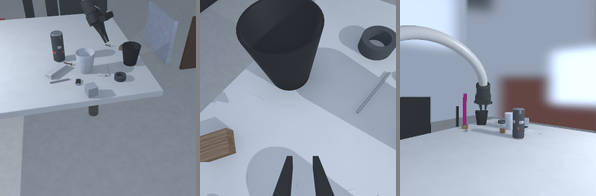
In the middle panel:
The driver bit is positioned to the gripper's right.
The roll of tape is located 0.22 metres from the end effector's fingertips.
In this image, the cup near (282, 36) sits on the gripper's left.
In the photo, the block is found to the left of the gripper.
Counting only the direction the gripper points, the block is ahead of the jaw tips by 0.06 metres.
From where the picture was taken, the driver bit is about 0.18 metres away.
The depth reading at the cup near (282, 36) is 0.19 metres.
